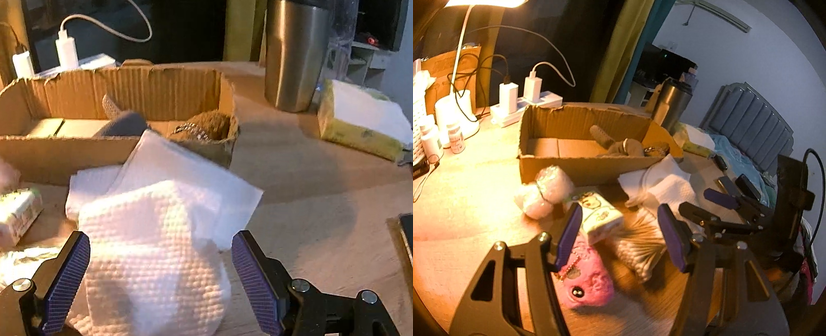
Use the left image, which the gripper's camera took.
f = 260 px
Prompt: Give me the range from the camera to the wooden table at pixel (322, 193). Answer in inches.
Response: 9.1

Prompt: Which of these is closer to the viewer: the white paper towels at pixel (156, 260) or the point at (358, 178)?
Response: white paper towels at pixel (156, 260)

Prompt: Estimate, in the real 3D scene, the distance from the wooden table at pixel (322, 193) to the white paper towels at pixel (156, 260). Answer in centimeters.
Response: 17.4

